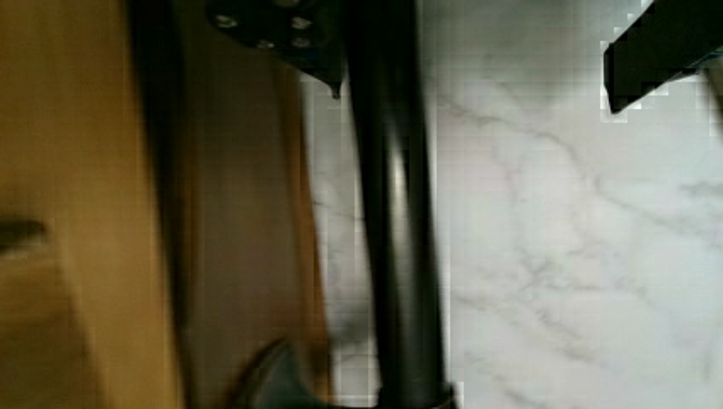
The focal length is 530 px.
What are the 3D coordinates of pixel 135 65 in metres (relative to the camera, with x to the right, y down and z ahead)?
(-0.050, -0.029, 0.113)

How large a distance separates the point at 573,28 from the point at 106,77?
0.17 metres

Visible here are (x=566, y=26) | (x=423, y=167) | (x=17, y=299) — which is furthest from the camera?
(x=566, y=26)

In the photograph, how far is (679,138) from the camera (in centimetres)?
20.9

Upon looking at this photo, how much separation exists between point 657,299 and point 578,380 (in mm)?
48

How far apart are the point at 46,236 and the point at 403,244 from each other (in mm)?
87

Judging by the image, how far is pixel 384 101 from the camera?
14.4 cm

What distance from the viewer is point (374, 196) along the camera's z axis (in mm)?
150

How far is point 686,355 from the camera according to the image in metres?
0.22

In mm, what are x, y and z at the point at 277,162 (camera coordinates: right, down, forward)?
(-34, -13, 194)

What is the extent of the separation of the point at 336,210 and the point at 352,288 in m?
0.04

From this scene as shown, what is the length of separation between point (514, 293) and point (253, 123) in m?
0.13

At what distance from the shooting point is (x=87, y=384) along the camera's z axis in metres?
0.11

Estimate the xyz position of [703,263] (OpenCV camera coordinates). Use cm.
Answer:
(13.6, 2.6, 21.5)

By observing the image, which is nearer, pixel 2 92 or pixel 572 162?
pixel 2 92

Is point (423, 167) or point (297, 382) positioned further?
point (297, 382)

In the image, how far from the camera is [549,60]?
0.21 m

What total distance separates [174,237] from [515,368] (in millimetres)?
169

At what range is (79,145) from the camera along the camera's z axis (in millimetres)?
112

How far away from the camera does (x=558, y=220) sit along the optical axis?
222 mm

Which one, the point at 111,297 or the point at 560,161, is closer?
the point at 111,297

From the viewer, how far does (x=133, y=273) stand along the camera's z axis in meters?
0.12

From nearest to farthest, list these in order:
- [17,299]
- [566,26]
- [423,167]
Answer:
[17,299] < [423,167] < [566,26]
